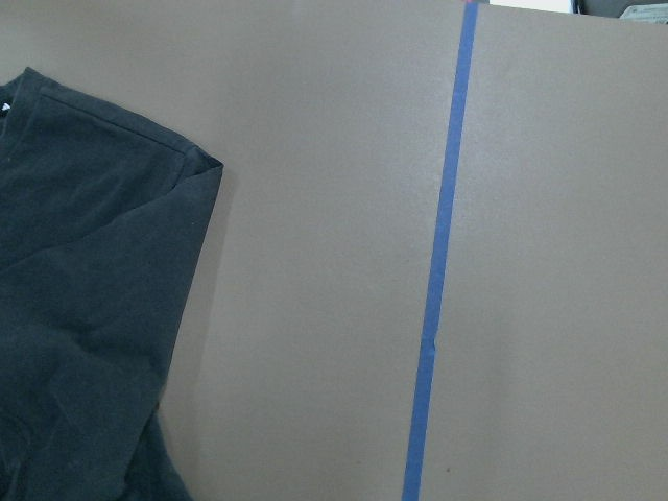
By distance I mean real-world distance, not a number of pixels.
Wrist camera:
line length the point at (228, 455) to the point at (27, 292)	174 mm
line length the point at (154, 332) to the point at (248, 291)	65 mm
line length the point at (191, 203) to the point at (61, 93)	138 mm
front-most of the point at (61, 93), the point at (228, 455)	The point at (228, 455)
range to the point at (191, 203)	338 mm
